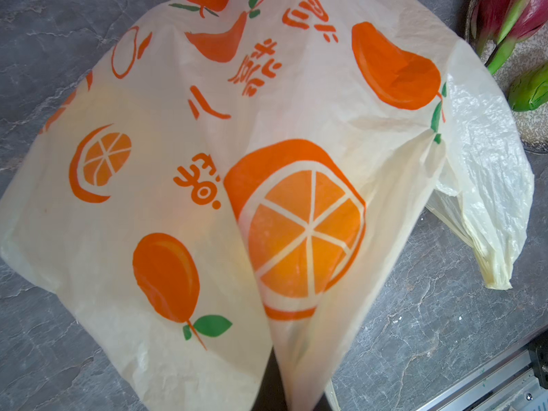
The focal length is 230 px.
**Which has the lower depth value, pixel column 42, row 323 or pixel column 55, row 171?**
pixel column 55, row 171

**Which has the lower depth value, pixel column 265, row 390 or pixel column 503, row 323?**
pixel column 265, row 390

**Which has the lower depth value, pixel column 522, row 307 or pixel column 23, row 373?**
pixel column 23, row 373

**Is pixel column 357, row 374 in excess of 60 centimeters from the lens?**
no

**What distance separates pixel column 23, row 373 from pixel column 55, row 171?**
19.4 centimeters

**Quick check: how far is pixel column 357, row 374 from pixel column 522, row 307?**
29.3 centimeters

